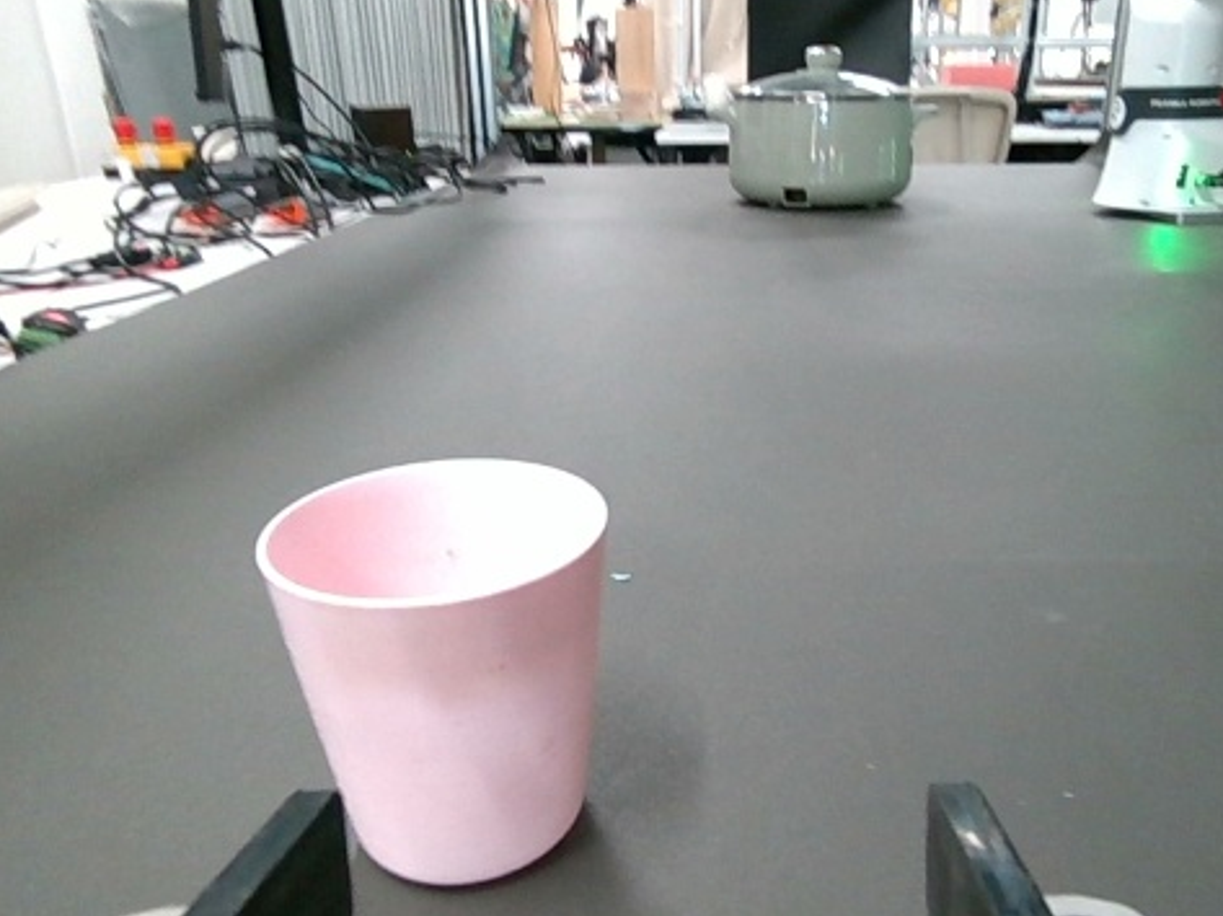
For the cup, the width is 66 mm.
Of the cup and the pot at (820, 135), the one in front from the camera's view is the cup.
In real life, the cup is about 102 mm long.
